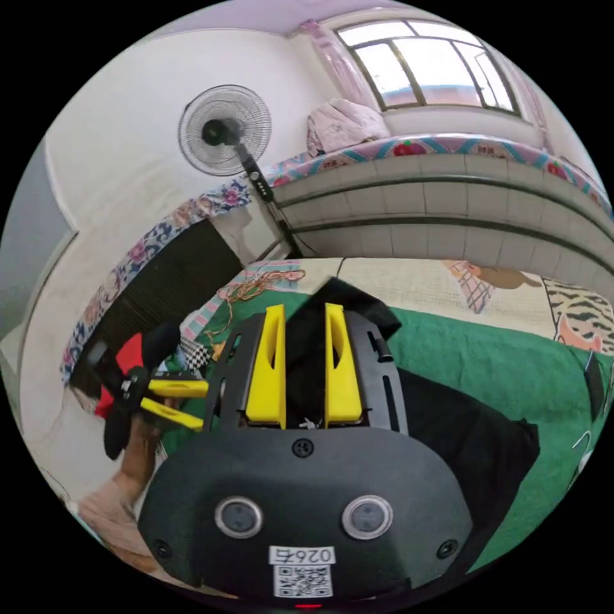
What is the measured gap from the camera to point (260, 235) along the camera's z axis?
4.312 ft

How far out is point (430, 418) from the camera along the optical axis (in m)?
0.246

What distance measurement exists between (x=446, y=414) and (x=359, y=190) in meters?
1.067

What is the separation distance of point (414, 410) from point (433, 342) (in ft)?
0.496

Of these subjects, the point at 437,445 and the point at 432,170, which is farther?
the point at 432,170

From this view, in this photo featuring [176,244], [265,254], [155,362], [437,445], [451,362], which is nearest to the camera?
[437,445]

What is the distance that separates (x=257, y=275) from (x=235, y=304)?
0.677ft

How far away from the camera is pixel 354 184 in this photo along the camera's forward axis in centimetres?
84.4

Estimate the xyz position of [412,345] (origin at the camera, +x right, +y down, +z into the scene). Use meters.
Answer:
(0.228, 0.077, 0.347)

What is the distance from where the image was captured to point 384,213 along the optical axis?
2.935 feet

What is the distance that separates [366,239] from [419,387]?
1031mm

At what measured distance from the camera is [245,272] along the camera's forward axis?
100.8cm

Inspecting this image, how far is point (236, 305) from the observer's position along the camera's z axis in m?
0.761

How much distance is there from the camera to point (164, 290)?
80.6cm

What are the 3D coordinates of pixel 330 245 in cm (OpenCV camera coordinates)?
(16.9, -49.4, 132.0)

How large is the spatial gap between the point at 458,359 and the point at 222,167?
1.158 m

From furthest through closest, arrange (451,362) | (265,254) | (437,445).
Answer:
(265,254) → (451,362) → (437,445)

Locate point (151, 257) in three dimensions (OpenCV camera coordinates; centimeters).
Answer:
(-85.0, -28.5, 72.7)

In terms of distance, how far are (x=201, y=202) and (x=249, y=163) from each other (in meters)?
0.401

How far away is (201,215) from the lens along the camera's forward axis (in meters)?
0.873

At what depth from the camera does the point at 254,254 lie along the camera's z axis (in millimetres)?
1294

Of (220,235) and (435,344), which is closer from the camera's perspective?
(435,344)

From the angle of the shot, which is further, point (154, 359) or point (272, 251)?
point (272, 251)
